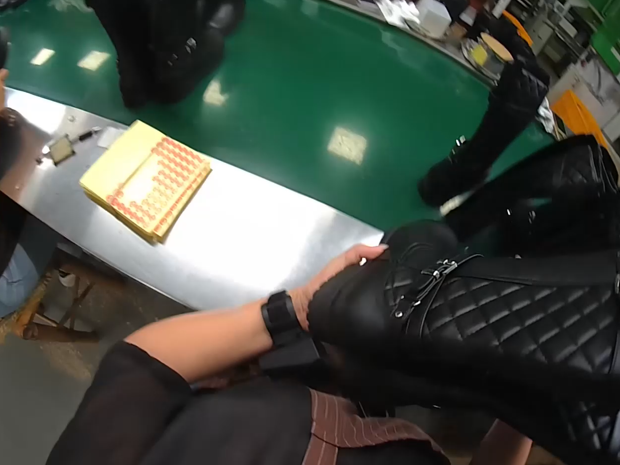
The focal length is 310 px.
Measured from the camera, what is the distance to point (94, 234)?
391 millimetres

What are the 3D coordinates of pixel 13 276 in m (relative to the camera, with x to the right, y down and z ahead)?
(-0.661, 0.102, 0.433)

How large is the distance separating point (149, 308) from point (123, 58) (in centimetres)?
92.6

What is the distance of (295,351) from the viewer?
0.975ft

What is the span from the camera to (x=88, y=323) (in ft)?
3.113

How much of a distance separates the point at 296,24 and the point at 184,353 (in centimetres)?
163.9

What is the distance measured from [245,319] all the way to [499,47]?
4.152ft

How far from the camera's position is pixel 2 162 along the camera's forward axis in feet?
1.275

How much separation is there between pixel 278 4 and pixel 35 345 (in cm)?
199.4

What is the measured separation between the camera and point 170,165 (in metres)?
0.446

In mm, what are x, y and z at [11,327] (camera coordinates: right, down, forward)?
(-761, 254, 469)

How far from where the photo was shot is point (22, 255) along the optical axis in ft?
1.488

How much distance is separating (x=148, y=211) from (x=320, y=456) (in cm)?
39.2

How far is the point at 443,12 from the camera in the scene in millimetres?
838

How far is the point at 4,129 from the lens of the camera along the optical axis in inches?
16.49

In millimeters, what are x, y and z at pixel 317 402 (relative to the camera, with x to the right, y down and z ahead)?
(11, 152, 243)

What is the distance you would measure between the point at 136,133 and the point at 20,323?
0.599 metres

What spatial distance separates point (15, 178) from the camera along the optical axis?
1.302 feet
